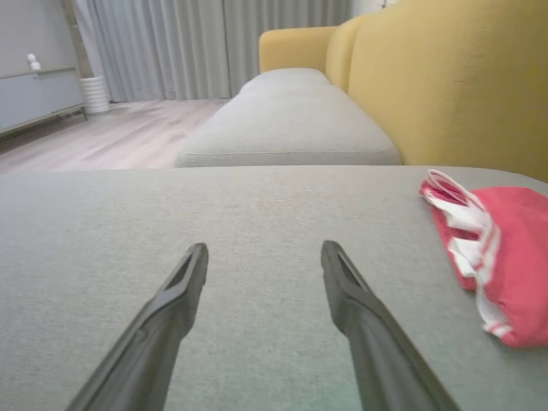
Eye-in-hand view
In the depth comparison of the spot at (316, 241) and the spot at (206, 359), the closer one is the spot at (206, 359).
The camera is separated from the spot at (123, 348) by 2.4 in.
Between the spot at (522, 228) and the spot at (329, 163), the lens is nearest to the spot at (522, 228).
